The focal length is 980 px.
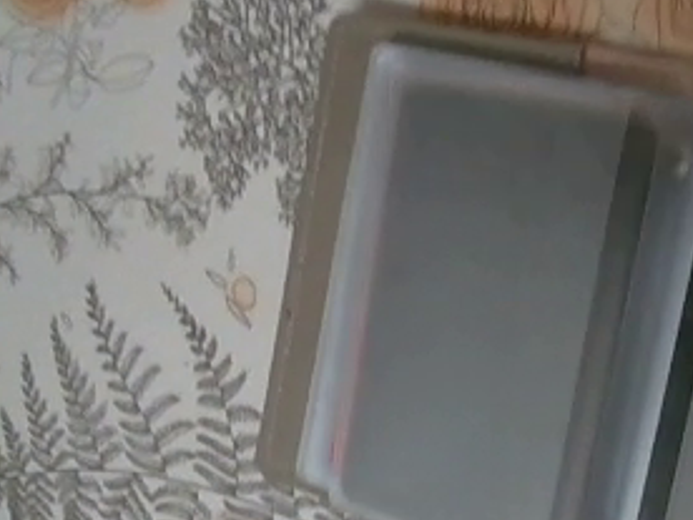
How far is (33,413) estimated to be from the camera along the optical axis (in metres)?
0.29

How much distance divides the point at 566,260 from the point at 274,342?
7.4 centimetres

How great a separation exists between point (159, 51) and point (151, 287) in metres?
0.06

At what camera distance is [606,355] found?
16.9cm

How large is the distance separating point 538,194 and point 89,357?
0.489 feet

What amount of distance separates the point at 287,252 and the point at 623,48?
90 mm

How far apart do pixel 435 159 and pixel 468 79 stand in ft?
0.05

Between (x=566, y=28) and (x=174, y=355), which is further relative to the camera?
(x=174, y=355)

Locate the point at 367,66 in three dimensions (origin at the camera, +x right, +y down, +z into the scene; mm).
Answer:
(5, -39, 200)

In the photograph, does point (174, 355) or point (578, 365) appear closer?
point (578, 365)

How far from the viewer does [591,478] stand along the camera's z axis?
17.2cm

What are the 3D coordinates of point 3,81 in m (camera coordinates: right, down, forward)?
(-0.096, -0.050, 0.293)

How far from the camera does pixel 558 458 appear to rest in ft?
0.57

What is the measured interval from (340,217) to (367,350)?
2.8cm

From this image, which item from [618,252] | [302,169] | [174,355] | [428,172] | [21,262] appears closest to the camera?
[618,252]

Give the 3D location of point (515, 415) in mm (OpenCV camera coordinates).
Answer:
(32, 29, 179)

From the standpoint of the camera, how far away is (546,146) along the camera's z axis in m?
0.17

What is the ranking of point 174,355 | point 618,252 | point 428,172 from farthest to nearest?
point 174,355, point 428,172, point 618,252

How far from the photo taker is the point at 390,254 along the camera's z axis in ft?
0.64

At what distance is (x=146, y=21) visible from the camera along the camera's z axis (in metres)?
0.26

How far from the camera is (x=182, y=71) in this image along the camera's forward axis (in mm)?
249

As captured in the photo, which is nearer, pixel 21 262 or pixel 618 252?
pixel 618 252

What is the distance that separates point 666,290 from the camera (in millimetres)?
163
